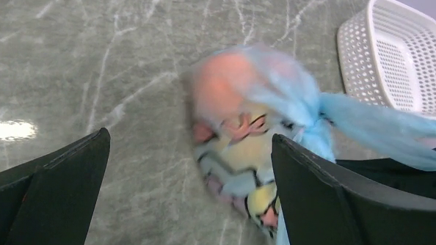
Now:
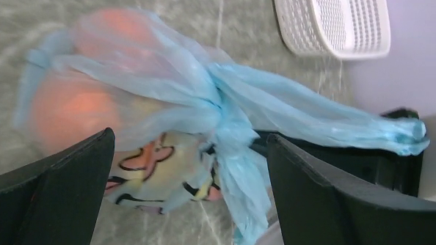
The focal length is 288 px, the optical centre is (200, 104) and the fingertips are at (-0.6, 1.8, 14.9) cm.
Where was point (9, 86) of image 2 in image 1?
[136, 115]
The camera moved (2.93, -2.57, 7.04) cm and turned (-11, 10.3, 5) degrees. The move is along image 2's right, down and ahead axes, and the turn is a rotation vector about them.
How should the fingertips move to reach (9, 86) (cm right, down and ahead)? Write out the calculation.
Match in image 1: (136, 115)
Lens distortion: small
Corrected for the turn = (136, 115) rotated by (11, -10.3, -5) degrees = (77, 67)
Shift in x = 77 - 9 = 68 px
Pixels from centre = 77 - 200 = -123 px
Depth = (focal length * move right - pixels from centre * move ahead) / shift = (288 * 2.93 - (-123) * 7.04) / 68 = (843.84 - (-865.92)) / 68 = 1709.76 / 68 = 25.1 cm
Right of the camera ≈ -16.9 cm
Down from the camera ≈ -1.6 cm
From the fingertips = (right, down, depth) - fingertips = (-16.9, -1.6, 25.1) - (-0.6, 1.8, 14.9) = (-16.3, -3.4, 10.2) cm
Between the fingers? no
